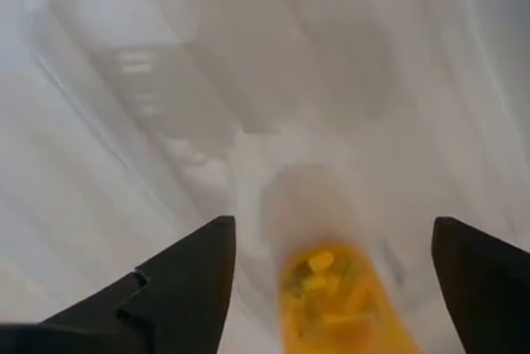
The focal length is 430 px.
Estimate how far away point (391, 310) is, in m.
0.134
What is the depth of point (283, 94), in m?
0.139
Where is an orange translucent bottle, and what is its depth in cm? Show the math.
Position in the image: (334, 297)
Opposite edges: (281, 319), (398, 317)
Apparent span = √((398 − 281)² + (319 − 317)²) = 117 px
Physical span ≈ 3.7 cm
Depth = focal length × physical span ÷ apparent span = 430 × 3.7 ÷ 117 = 13.6 cm
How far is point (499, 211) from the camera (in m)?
0.170
